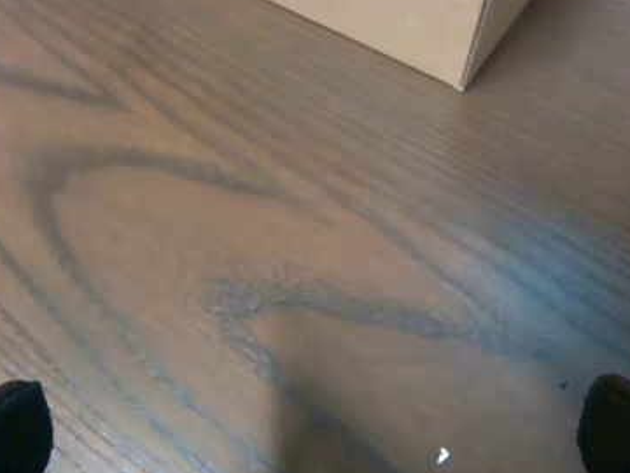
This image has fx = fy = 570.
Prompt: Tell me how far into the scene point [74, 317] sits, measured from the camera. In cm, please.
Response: approximately 19.9 cm

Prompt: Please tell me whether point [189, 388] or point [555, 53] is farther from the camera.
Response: point [555, 53]

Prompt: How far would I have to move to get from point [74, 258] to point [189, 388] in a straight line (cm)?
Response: approximately 6.7 cm

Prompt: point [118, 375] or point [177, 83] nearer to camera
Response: point [118, 375]

